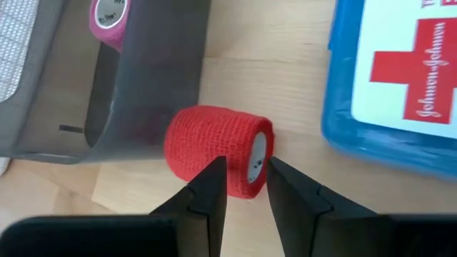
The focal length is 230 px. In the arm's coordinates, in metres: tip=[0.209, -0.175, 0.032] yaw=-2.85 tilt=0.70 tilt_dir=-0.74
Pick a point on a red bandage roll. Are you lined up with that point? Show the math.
Red bandage roll: pixel (218, 149)
Spot straight below the gripper: (252, 167)
Error right in the image ≈ -0.016 m
Error up in the image ≈ 0.009 m
Image right, in the arm's axes = (cos(yaw), sin(yaw)) = (cos(-2.85), sin(-2.85)) = (-0.958, -0.287)
Image up, in the arm's axes = (-sin(yaw), cos(yaw)) = (0.287, -0.958)
Move = error right · image right + error up · image up = -0.016 · (-0.958, -0.287) + 0.009 · (0.287, -0.958) = (0.018, -0.004) m
New position = tip + move = (0.209, -0.175) + (0.018, -0.004) = (0.227, -0.179) m
Distance to move = √(0.018² + (-0.004)²) = 0.018 m
Lined up (within 0.02 m)? 0.018 < 0.02, so yes
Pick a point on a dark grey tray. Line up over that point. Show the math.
Dark grey tray: pixel (153, 78)
Spot straight below the gripper: (252, 167)
Error right in the image ≈ -0.059 m
Error up in the image ≈ 0.054 m
Image right, in the arm's axes = (cos(yaw), sin(yaw)) = (cos(-2.85), sin(-2.85)) = (-0.958, -0.287)
Image up, in the arm's axes = (-sin(yaw), cos(yaw)) = (0.287, -0.958)
Move = error right · image right + error up · image up = -0.059 · (-0.958, -0.287) + 0.054 · (0.287, -0.958) = (0.072, -0.035) m
New position = tip + move = (0.209, -0.175) + (0.072, -0.035) = (0.281, -0.210) m
Distance to move = √(0.072² + (-0.035)²) = 0.080 m
Lined up before the move (within 0.02 m)? 0.080 ≥ 0.02, so no
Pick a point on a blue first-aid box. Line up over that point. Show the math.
Blue first-aid box: pixel (388, 85)
Spot straight below the gripper: (252, 167)
Error right in the image ≈ 0.061 m
Error up in the image ≈ 0.033 m
Image right, in the arm's axes = (cos(yaw), sin(yaw)) = (cos(-2.85), sin(-2.85)) = (-0.958, -0.287)
Image up, in the arm's axes = (-sin(yaw), cos(yaw)) = (0.287, -0.958)
Move = error right · image right + error up · image up = 0.061 · (-0.958, -0.287) + 0.033 · (0.287, -0.958) = (-0.049, -0.049) m
New position = tip + move = (0.209, -0.175) + (-0.049, -0.049) = (0.160, -0.224) m
Distance to move = √((-0.049)² + (-0.049)²) = 0.069 m
Lined up before the move (within 0.02 m)? 0.069 ≥ 0.02, so no
